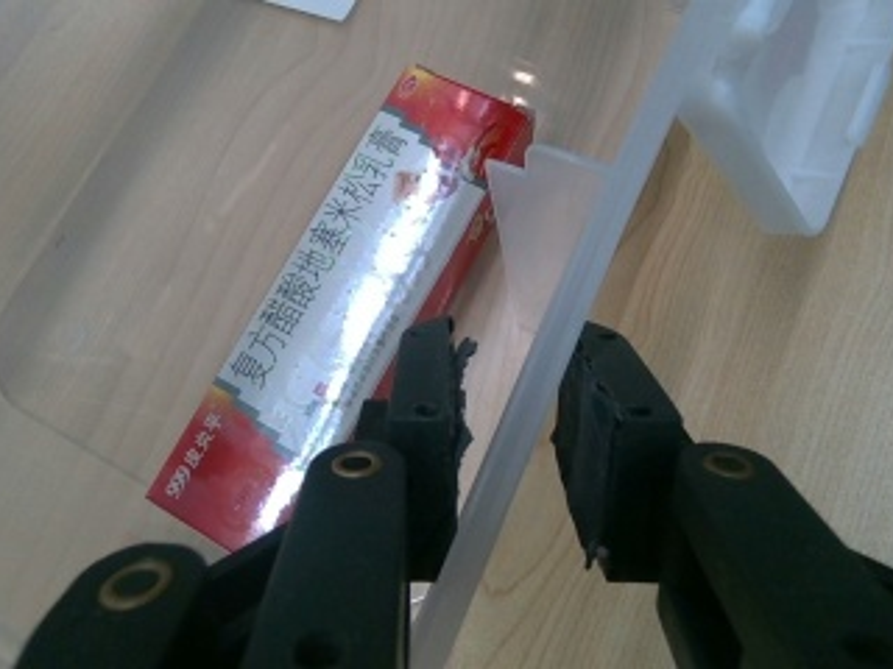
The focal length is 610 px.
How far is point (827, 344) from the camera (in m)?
0.171
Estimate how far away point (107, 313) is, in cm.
20.2
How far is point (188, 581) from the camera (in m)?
0.058
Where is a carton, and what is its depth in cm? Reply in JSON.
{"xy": [372, 263], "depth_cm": 16.5}
